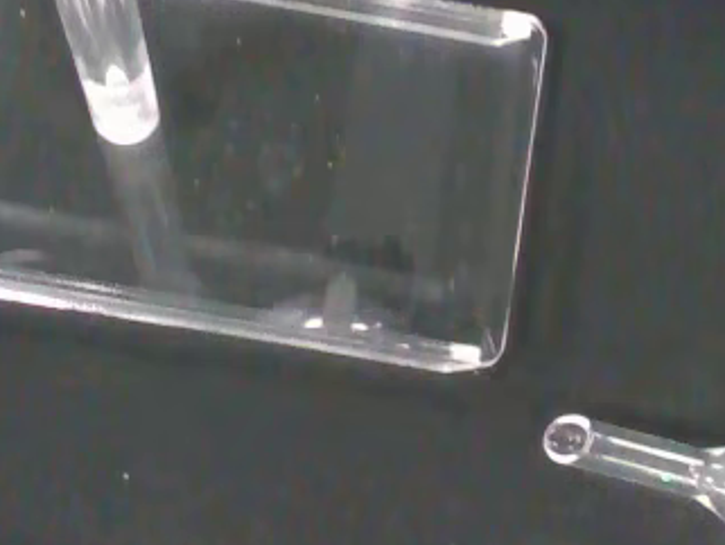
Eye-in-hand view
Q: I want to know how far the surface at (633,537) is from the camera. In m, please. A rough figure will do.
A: 0.32m
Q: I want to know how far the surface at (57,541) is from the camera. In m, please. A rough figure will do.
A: 0.31m
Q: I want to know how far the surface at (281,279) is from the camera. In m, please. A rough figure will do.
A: 0.33m
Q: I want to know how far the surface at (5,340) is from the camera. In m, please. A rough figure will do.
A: 0.32m
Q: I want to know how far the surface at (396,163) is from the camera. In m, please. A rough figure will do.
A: 0.34m
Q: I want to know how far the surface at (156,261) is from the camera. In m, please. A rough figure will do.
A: 0.33m
